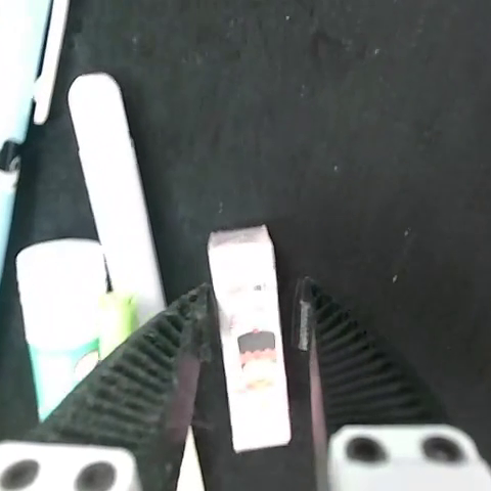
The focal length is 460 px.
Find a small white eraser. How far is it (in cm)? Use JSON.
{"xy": [247, 349], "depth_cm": 12.3}
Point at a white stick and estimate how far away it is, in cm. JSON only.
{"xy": [120, 194], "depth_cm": 12.0}
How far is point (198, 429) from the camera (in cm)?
14.7
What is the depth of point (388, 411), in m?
0.09
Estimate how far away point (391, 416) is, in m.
0.09
